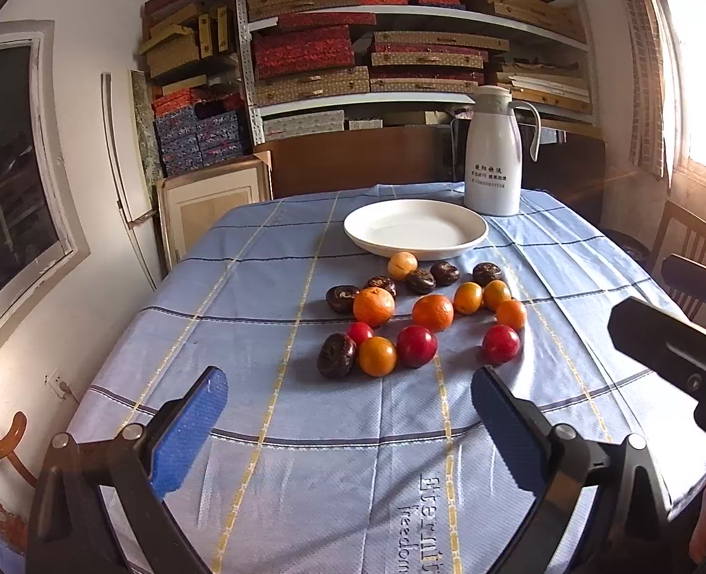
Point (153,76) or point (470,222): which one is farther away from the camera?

Point (153,76)

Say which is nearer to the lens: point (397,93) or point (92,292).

Point (92,292)

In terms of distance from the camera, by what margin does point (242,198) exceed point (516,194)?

Roughly 73.1 cm

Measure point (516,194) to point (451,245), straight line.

Roughly 27.4 cm

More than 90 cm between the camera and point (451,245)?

No

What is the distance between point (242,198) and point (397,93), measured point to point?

Roughly 89.5 cm

